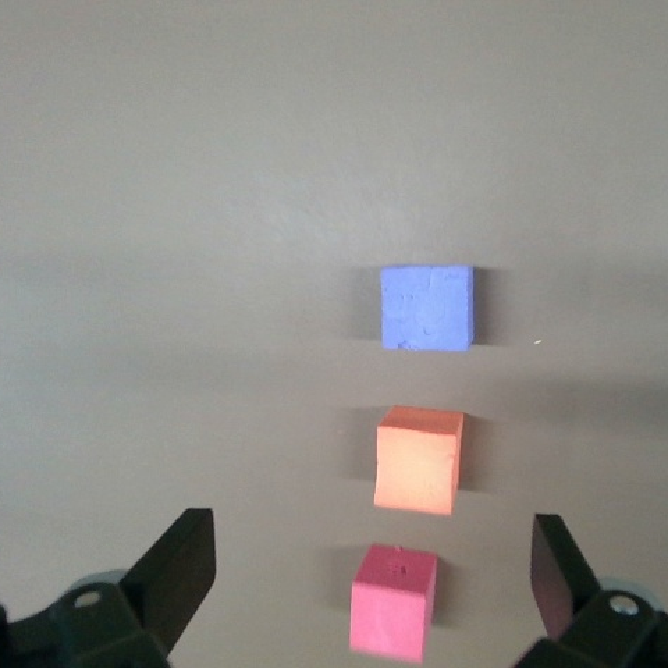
fingertip-to-orange block lateral offset - Right 0.02m
offset from gripper axis to the purple-blue cube at (429, 311) - Right 0.02m / up 0.06m
tool-frame up/down offset to the pinkish-red cube at (394, 617) - Down 0.17m
the purple-blue cube at (429, 311) axial distance ahead of gripper - 0.21m
